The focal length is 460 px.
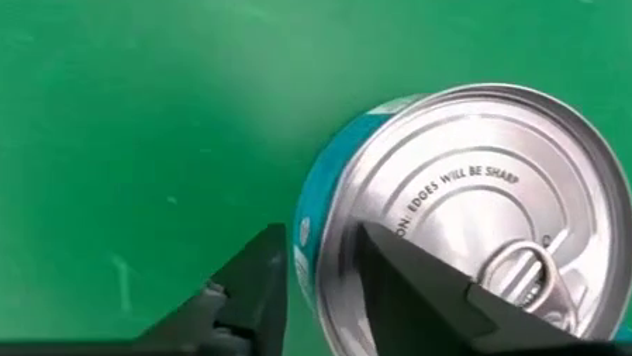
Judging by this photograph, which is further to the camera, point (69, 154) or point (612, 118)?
point (612, 118)

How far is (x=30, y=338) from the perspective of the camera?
0.125 meters

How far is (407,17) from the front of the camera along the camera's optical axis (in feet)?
0.443

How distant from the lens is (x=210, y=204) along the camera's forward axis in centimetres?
13.0

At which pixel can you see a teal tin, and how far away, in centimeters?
[475,244], 10.9 centimeters

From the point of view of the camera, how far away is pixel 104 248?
12.6 cm

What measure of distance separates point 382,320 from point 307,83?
0.229 ft

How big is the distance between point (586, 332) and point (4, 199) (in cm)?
15.7

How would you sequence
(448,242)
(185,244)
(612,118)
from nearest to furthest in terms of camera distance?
(448,242) → (185,244) → (612,118)

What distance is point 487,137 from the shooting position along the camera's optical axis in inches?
4.34

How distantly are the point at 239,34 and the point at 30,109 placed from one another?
0.060 metres

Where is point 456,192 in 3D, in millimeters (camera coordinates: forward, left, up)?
(109, -32, -3)

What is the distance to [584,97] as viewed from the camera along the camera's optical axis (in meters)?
0.150

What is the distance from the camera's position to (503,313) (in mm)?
66

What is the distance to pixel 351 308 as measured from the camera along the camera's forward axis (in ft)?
0.354

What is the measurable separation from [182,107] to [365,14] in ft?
0.192

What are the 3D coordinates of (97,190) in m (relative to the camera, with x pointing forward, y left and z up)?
(0.124, 0.060, -0.003)

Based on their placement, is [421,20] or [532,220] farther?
[421,20]
